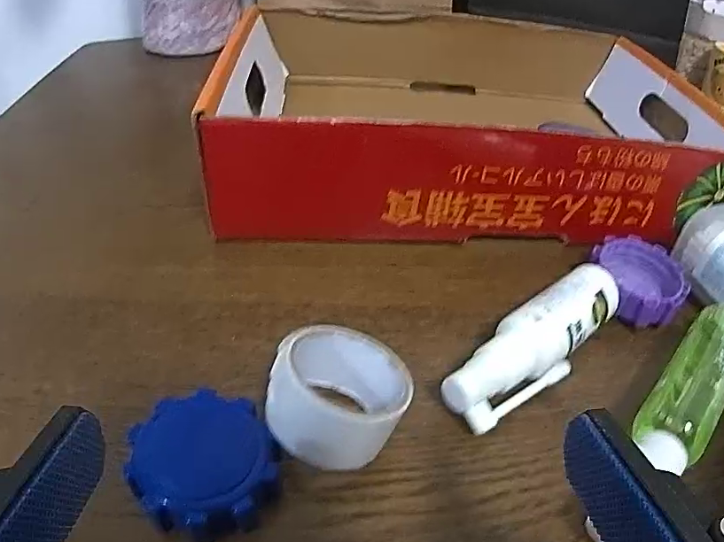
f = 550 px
(1) Measured horizontally, which side edge of the photo is a longer distance from the blue lid near (x=200, y=466): right or left?
Solution: right
(2) If the image were rotated 90 degrees counterclockwise, would the tape roll near (x=323, y=359) be below or above the blue lid near (x=200, y=466)?
Solution: above
(3) Which arrow key, right or left, moves a cursor on this image from the tape roll near (x=323, y=359) toward the gear-edged lid near (x=653, y=286)?
Solution: right
(4) Which way should the gear-edged lid near (x=653, y=286) slide to reach the farther side edge of the photo, right or left?
Solution: left
